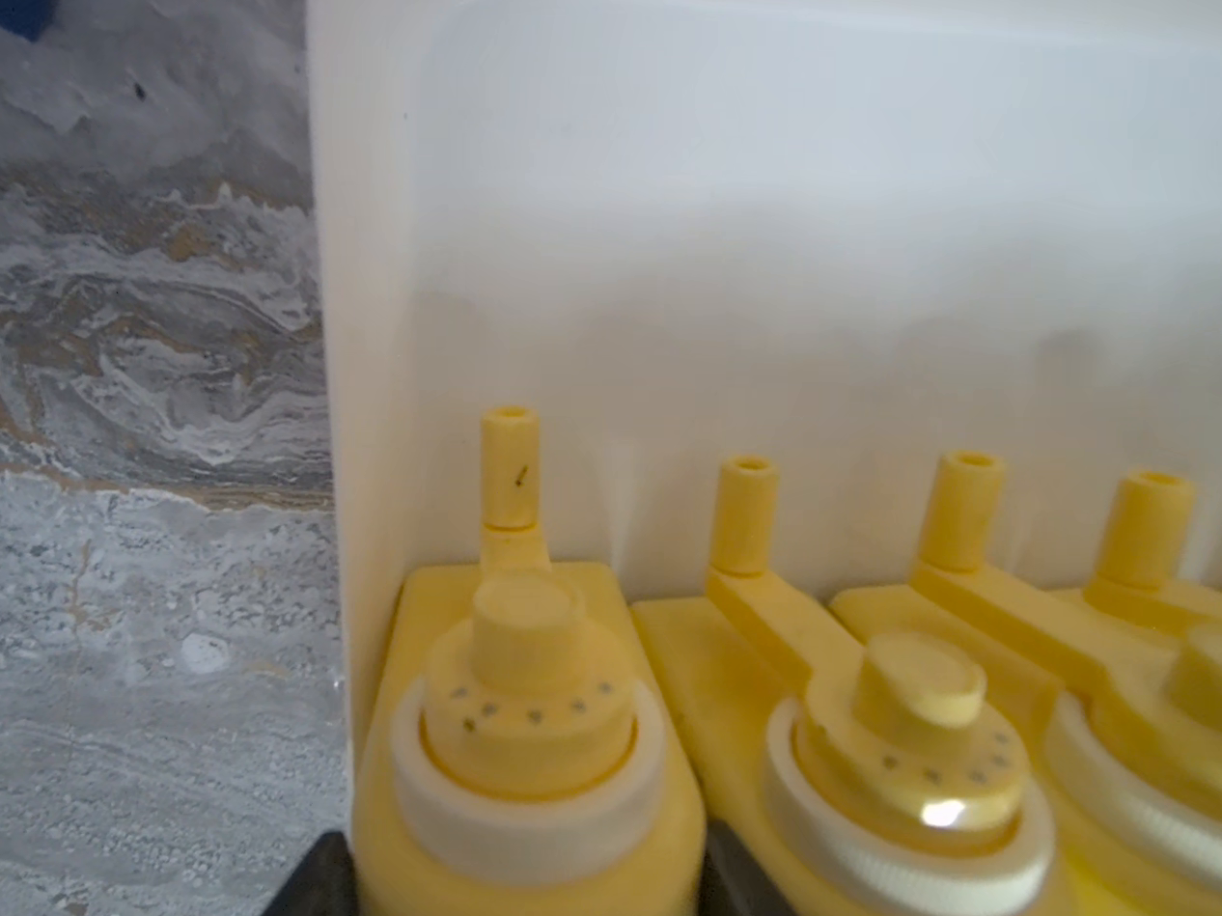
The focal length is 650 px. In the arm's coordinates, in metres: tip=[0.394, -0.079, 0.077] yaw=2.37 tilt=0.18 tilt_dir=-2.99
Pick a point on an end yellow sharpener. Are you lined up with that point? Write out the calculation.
End yellow sharpener: pixel (533, 773)
Spot straight below the gripper: (497, 630)
Offset right in the picture ≈ -0.001 m
Offset up in the picture ≈ 0.028 m (measured parallel to the ground, though from here the point appears below the landing spot)
Picture right, in the arm's axes = (cos(yaw), sin(yaw)) = (cos(2.37), sin(2.37)) = (-0.717, 0.697)
Picture up, in the arm's axes = (-sin(yaw), cos(yaw)) = (-0.697, -0.717)
Move = offset right · picture right + offset up · picture up = -0.001 · (-0.717, 0.697) + 0.028 · (-0.697, -0.717) = (-0.019, -0.021) m
Goal = tip + move = (0.394, -0.079) + (-0.019, -0.021) = (0.375, -0.100) m
Distance to move = √((-0.019)² + (-0.021)²) = 0.028 m
Lined up (within 0.02 m)? 0.028 ≥ 0.02, so no
